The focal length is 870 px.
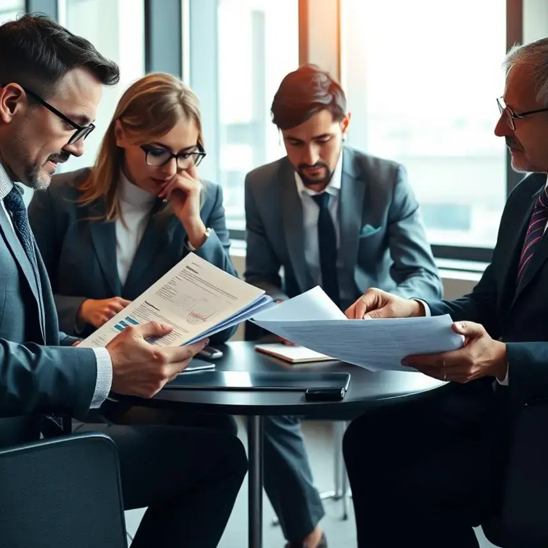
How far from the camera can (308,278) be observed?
3.06m

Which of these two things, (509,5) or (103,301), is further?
(509,5)

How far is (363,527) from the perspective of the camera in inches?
85.7

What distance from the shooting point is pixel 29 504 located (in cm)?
143

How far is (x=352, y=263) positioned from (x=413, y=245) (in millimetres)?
219

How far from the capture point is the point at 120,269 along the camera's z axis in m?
2.67

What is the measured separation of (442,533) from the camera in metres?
2.02

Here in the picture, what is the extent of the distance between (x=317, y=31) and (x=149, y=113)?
218 cm

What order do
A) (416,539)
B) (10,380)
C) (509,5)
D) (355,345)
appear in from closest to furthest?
(10,380) < (355,345) < (416,539) < (509,5)

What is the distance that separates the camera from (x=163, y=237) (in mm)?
2678

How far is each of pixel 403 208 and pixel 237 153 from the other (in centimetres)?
279

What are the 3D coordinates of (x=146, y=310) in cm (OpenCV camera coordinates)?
(-28, 8, 192)

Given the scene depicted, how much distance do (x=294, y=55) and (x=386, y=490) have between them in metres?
3.62

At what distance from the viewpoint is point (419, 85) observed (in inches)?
176

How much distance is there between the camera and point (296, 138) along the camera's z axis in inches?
116

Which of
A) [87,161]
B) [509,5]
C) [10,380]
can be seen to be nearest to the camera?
[10,380]

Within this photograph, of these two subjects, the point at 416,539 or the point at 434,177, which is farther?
the point at 434,177

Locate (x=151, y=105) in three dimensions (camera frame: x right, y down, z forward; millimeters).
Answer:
(-370, -512, 2608)

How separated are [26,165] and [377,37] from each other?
321cm

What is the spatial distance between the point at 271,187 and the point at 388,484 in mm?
1417

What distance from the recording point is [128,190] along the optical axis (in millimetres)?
2721

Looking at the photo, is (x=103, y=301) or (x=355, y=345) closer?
(x=355, y=345)

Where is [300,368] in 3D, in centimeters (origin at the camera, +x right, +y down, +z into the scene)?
(6, 23, 209)
